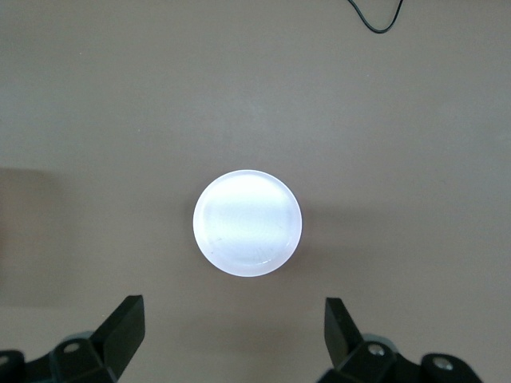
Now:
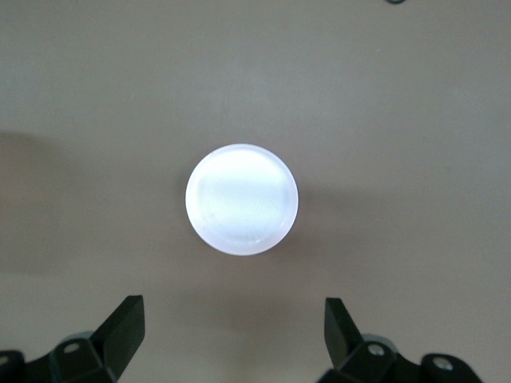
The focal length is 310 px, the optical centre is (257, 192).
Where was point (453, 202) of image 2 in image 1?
[452, 213]
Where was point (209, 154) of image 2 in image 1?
[214, 181]
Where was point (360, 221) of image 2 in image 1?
[363, 237]
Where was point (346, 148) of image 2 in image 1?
[344, 167]
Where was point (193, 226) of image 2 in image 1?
[201, 250]
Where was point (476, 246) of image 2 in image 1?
[478, 256]
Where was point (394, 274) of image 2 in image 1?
[400, 288]
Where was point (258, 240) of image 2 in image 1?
[265, 261]
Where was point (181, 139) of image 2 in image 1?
[186, 167]
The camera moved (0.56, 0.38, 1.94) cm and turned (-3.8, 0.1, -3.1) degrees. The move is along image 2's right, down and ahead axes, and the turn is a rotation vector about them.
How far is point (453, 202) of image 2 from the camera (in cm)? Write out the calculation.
In image 1: (452, 213)
Lens distortion: small
Corrected for the turn = (452, 213) rotated by (3.8, -0.1, 3.1) degrees = (450, 203)
Parallax in x = 450 − 453 = -3 px, too small to triangulate
Depth by eye ≈ 51.2 cm
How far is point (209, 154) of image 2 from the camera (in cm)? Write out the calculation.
In image 1: (214, 181)
Lens distortion: small
Corrected for the turn = (214, 181) rotated by (3.8, -0.1, 3.1) degrees = (214, 158)
Parallax in x = 214 − 209 = 5 px, too small to triangulate
Depth by eye ≈ 49.0 cm
